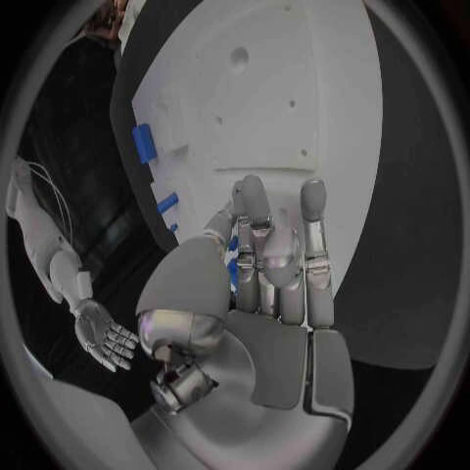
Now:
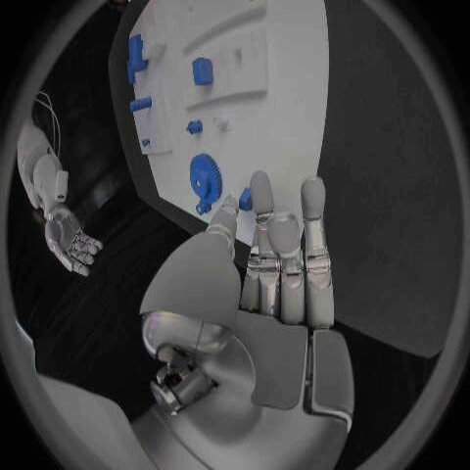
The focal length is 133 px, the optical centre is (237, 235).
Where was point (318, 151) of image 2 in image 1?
[341, 280]
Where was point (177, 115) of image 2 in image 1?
[209, 220]
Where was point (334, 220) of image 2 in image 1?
[347, 310]
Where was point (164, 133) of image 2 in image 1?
[195, 229]
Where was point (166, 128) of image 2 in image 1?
[197, 226]
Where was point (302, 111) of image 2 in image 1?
[333, 257]
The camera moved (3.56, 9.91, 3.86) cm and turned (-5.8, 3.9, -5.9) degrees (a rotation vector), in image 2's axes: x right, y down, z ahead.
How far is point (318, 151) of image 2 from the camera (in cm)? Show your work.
Same point in image 1: (341, 280)
Lens distortion: too large to triangulate
Estimated depth: about 9.5 cm
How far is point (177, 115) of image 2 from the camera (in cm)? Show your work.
Same point in image 1: (209, 220)
Lens distortion: too large to triangulate
Estimated depth: about 15.5 cm
